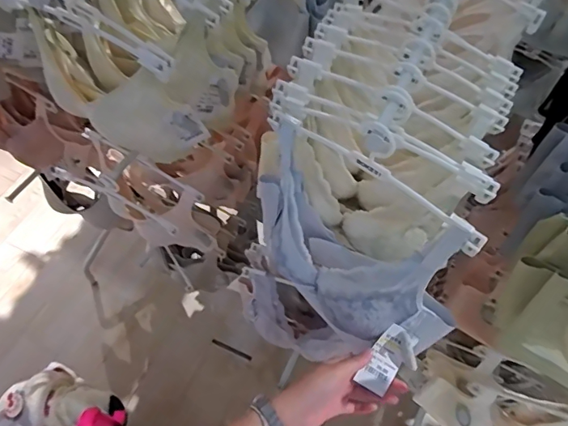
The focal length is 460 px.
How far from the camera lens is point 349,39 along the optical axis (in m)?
0.63

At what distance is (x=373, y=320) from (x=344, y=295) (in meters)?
0.05

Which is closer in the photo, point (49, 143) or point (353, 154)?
point (353, 154)

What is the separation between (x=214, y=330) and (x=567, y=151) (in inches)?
48.75

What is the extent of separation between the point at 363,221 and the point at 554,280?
23.7 centimetres

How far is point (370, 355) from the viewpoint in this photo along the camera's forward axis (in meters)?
0.57

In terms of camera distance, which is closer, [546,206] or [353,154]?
[353,154]

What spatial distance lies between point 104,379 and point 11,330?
1.151ft

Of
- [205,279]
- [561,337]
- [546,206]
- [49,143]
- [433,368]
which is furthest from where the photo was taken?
[205,279]

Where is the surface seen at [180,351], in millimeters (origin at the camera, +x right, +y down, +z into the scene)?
(-353, 468, 1550)

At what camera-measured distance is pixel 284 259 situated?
1.929 feet

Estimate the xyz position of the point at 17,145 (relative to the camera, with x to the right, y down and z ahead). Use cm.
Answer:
(-59.1, -15.0, 101.2)

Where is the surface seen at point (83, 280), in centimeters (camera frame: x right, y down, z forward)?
(-69.5, 23.5, 158.5)

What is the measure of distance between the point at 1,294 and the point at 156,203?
2.903 ft

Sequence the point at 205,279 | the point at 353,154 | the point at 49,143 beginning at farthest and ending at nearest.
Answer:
the point at 205,279 → the point at 49,143 → the point at 353,154

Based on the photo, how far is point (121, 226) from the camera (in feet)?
4.63

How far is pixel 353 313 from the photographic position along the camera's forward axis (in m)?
0.55

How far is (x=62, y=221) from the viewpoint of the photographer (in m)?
1.72

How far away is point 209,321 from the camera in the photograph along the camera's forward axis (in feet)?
5.23

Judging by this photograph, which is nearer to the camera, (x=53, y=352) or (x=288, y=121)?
(x=288, y=121)

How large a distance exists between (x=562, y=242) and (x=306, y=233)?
31.9 centimetres

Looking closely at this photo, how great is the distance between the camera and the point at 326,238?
0.62 m

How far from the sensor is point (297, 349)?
0.81 meters
